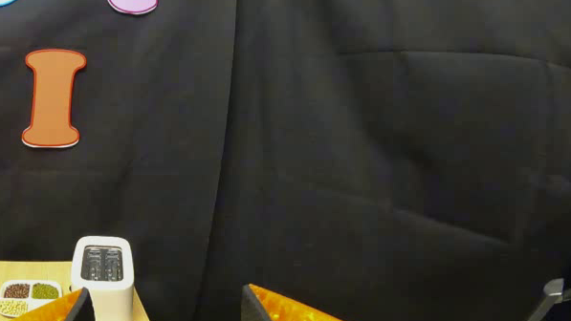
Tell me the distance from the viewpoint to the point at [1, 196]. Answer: 54.9 centimetres
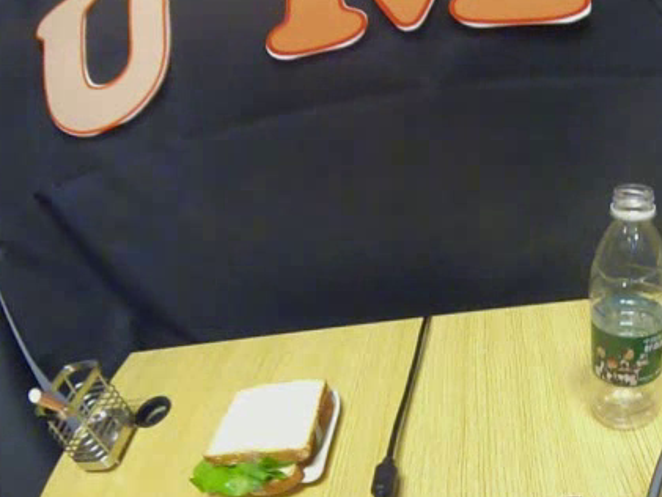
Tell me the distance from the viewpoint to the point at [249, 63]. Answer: 56.3 centimetres
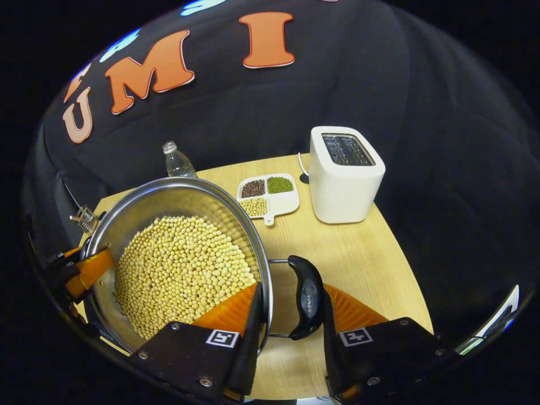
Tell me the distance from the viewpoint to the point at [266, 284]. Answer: 11.7 centimetres
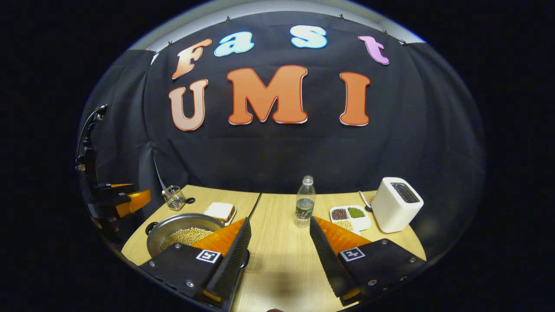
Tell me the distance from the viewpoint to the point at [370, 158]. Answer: 59.3 centimetres
